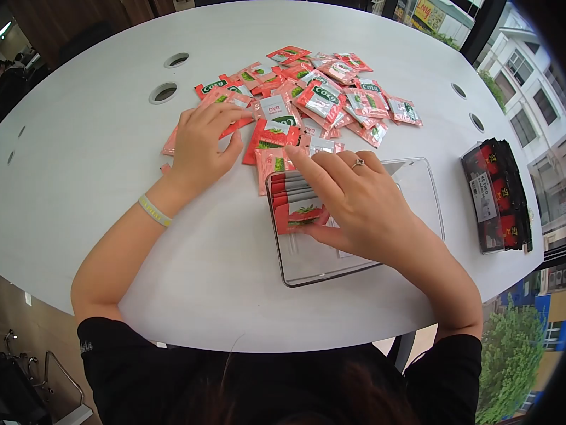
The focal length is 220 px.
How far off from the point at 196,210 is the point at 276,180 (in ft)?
0.42

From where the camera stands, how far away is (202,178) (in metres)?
0.24

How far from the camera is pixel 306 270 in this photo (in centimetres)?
25.9

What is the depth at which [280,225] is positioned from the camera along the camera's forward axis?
0.24 m

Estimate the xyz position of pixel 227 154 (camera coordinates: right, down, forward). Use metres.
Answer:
(-0.067, -0.072, 0.255)

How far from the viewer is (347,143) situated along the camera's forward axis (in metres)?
0.32

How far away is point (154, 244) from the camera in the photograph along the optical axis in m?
0.25

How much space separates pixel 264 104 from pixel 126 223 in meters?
0.26

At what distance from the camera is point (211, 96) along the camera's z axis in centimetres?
31.6

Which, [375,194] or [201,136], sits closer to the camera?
[375,194]

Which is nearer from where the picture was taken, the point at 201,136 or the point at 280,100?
the point at 201,136

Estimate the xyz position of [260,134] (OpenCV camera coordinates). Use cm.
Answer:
(-3.1, -11.5, 30.3)

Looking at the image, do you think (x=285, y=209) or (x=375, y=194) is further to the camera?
(x=285, y=209)

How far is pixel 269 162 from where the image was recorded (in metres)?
0.29

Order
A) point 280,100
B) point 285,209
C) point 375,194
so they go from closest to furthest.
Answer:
point 375,194, point 285,209, point 280,100

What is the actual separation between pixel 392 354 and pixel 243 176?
0.56m

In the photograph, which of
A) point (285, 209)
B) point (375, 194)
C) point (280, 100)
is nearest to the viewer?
point (375, 194)

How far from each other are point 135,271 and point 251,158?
8.78 inches

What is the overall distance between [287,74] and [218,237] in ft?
1.03

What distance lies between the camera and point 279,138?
301 millimetres

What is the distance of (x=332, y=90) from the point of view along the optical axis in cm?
32.9

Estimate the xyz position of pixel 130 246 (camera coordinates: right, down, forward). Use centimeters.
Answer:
(-18.4, 4.0, 21.4)

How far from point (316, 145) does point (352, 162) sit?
0.381 feet
